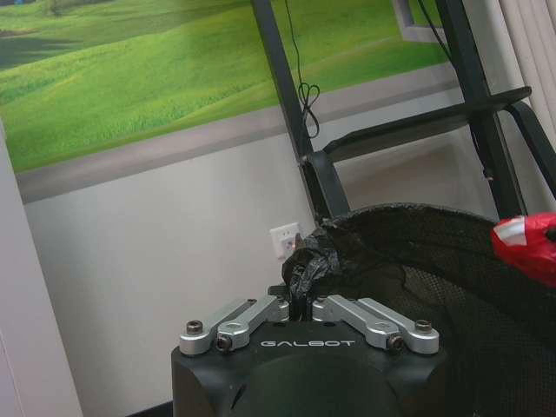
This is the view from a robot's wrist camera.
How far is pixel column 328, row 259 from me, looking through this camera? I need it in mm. 232 mm
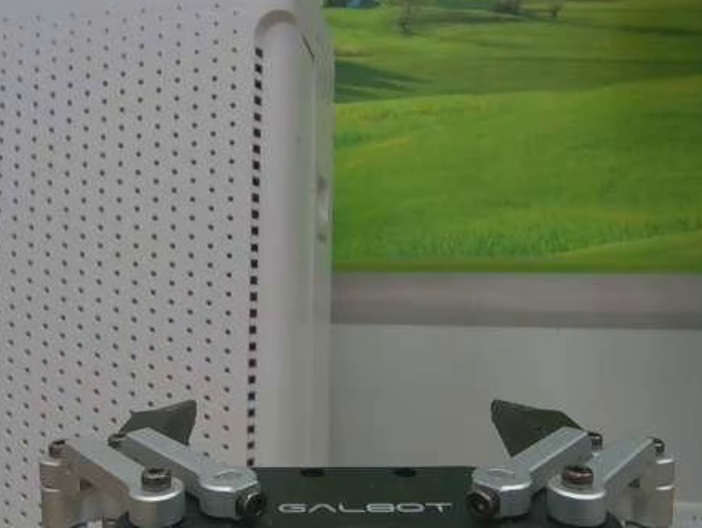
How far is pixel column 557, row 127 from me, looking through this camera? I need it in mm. 1005 mm
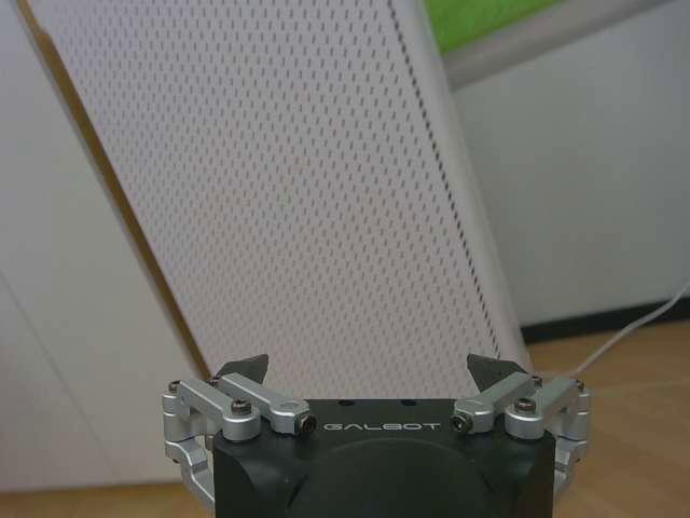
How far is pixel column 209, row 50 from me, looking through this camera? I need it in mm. 580 mm
